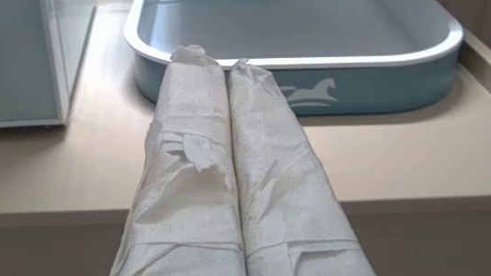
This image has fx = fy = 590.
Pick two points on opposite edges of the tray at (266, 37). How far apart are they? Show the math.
Physical size ≈ 33.1 cm
Opposite edges: (126, 40), (463, 34)
Apparent size = √((463 - 126)² + (40 - 34)²) = 337 px
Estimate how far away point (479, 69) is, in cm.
60.0
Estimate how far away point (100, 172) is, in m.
0.499
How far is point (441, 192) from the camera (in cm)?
46.1
